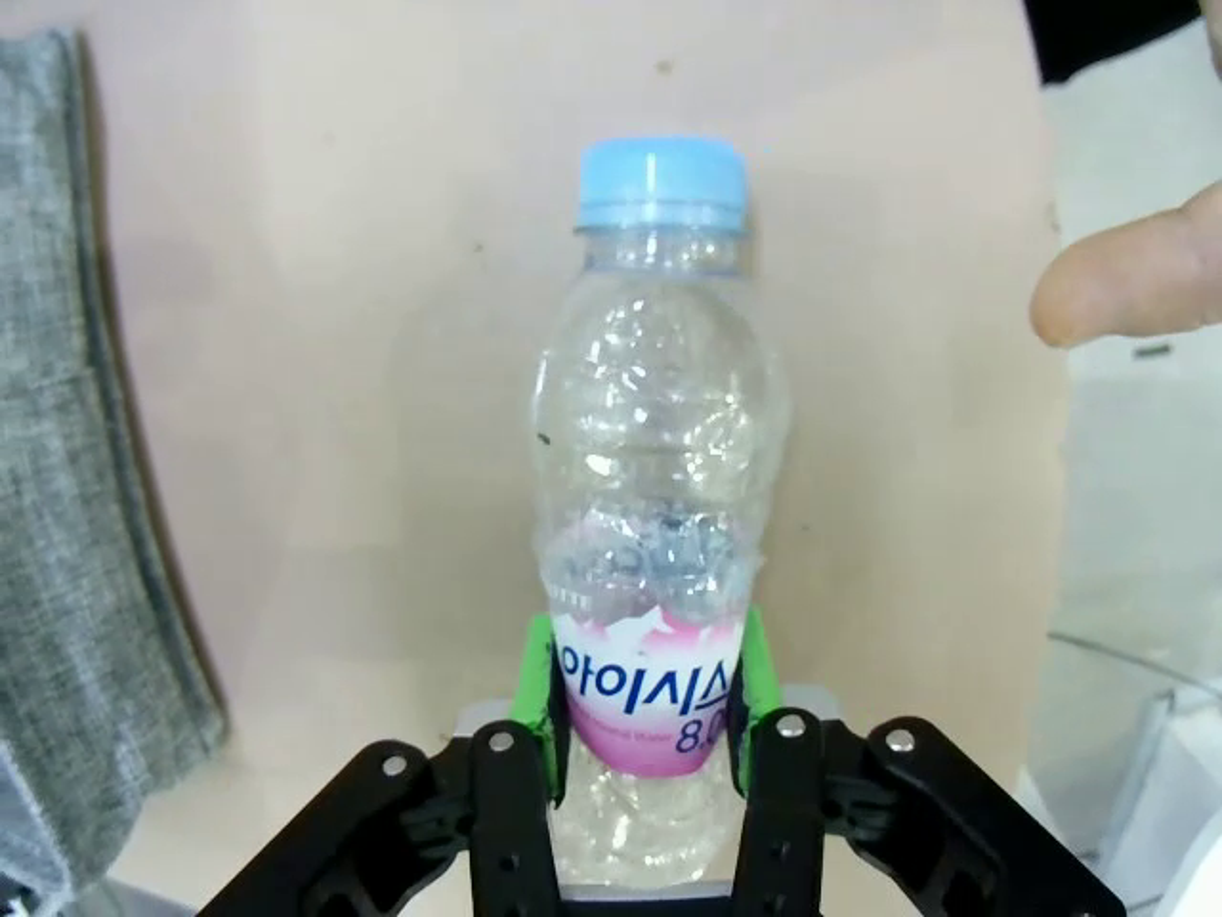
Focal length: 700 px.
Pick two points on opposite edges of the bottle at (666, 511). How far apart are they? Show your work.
Physical size: about 3.9 cm
Endpoints: (537, 511), (768, 511)
Size in the image = 768 - 537 = 231 px
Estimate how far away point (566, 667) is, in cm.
12.3
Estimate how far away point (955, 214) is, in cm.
14.3
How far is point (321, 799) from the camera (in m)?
0.090
